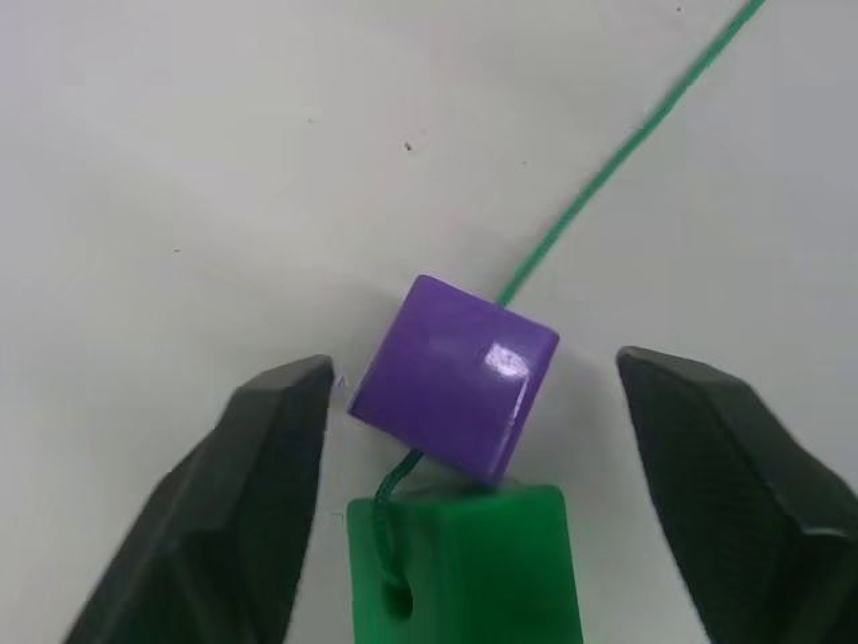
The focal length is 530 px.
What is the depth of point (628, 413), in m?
0.106
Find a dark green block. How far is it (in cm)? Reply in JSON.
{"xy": [464, 564], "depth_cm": 7.8}
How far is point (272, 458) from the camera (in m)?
0.069
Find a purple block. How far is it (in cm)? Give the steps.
Location: (456, 376)
Edges: (418, 450), (485, 301)
Span in the image = sqrt((485 - 418)^2 + (450 - 301)^2) = 163 px
Physical span ≈ 3.0 cm
Depth = focal length * physical span / span in the image = 530 * 3.0 / 163 = 9.8 cm
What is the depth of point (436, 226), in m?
0.124
